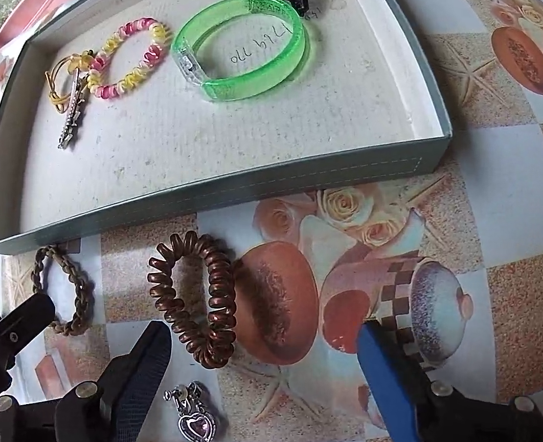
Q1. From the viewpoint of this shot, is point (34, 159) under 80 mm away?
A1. no

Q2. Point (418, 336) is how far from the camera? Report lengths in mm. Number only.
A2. 115

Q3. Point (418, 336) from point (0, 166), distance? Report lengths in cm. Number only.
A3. 30.3

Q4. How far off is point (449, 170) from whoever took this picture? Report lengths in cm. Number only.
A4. 12.7

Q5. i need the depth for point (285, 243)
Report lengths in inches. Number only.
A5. 5.4

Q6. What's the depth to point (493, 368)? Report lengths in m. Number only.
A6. 0.103

